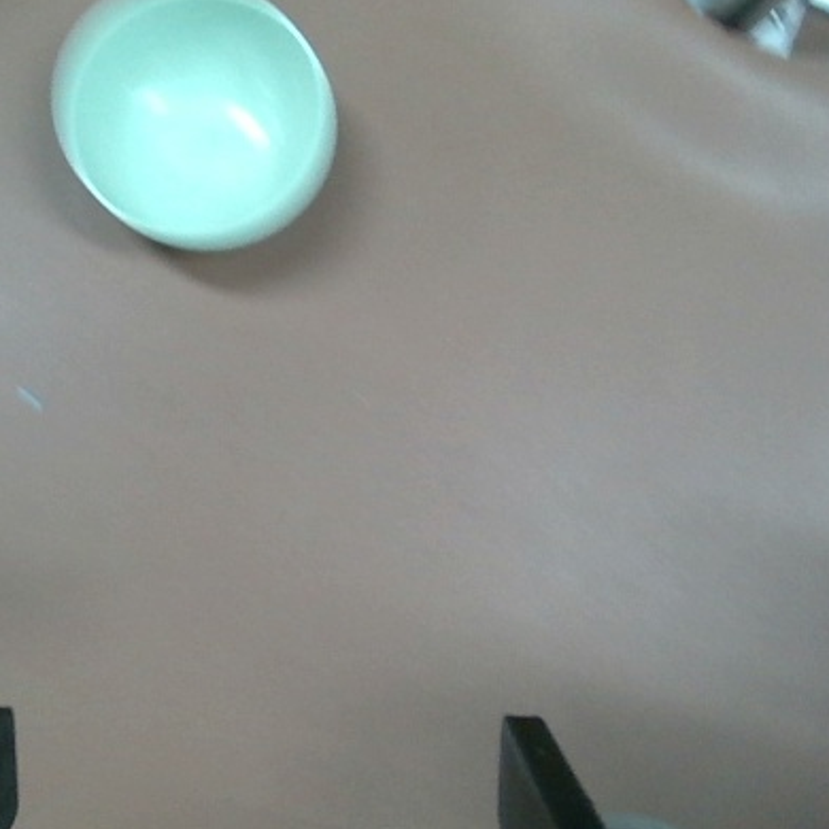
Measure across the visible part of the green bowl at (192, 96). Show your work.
Physical size ≈ 13.4 cm
Edge pixels: (103, 202), (286, 19)
Size in pixels = √((286 − 103)² + (202 − 19)²) = 259 px
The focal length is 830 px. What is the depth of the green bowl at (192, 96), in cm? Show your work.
Depth = focal length × physical size ÷ size in pixels = 830 × 13.4 ÷ 259 = 42.9 cm
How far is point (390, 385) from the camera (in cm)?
46.5
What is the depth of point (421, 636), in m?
0.460
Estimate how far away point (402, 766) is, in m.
0.456
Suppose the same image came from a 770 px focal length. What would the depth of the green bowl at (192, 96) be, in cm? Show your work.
Depth = focal length × physical size ÷ size in pixels = 770 × 13.4 ÷ 259 = 39.8 cm
